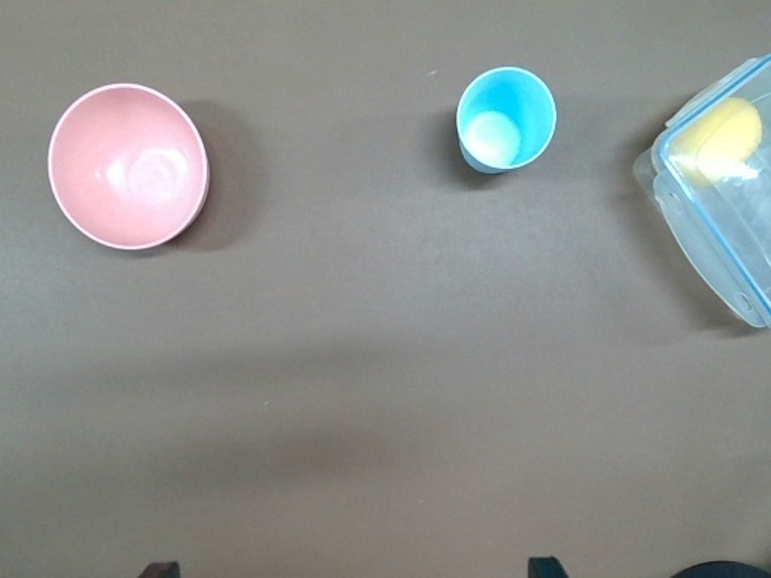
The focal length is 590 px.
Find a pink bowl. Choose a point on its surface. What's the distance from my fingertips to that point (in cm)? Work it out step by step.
Where the fingertips would meet: pixel (357, 566), depth: about 16.4 cm
Pink bowl: pixel (128, 166), depth: about 52.3 cm
Forward = object depth - fingertip depth = 52.3 - 16.4 = 35.9 cm
Right of the fingertips: about -22.8 cm
Down from the fingertips: about -22.6 cm
Total distance = sqrt(forward^2 + right^2 + down^2) = sqrt(35.9^2 + (-22.8)^2 + (-22.6)^2) = 48.2 cm
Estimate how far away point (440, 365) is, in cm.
55.5
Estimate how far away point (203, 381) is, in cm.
56.1
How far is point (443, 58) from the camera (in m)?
0.522
